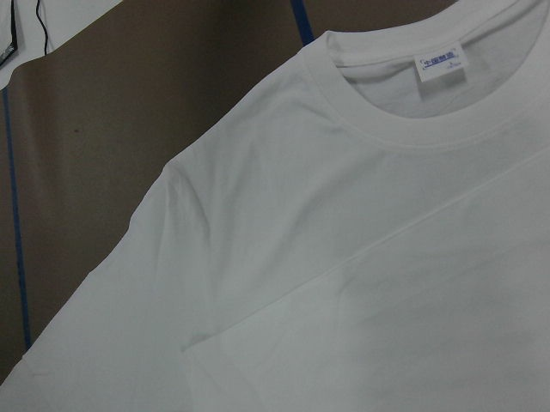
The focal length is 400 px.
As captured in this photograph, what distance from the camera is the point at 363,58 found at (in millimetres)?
301

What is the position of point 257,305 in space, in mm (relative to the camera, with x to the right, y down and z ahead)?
(-15, 81, 318)

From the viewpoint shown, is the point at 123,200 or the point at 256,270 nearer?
the point at 256,270

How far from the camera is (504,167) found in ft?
0.828

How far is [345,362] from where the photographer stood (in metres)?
0.282

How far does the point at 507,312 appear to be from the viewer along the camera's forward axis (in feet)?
0.796

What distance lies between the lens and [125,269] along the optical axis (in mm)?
387

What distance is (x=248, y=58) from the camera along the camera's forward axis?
34.9 centimetres

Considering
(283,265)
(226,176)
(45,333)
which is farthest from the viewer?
(45,333)

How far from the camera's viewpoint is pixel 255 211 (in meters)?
0.329

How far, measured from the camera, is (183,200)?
1.195 feet

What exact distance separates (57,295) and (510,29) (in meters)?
0.474

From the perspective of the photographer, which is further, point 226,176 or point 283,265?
point 226,176

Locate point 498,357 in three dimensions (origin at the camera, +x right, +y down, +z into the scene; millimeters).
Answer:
(136, 93, 242)

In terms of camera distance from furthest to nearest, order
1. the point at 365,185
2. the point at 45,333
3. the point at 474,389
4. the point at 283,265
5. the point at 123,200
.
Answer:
the point at 45,333, the point at 123,200, the point at 283,265, the point at 365,185, the point at 474,389

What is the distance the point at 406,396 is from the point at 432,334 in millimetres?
45

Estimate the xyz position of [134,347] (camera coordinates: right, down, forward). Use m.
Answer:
(-0.132, 0.133, 0.371)

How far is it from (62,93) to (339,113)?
13.35 inches

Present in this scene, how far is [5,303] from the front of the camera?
1.527 ft

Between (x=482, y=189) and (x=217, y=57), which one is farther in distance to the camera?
(x=217, y=57)

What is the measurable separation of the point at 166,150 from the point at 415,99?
0.228 m

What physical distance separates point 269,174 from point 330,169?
0.052m

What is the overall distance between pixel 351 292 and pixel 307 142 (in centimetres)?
12.0
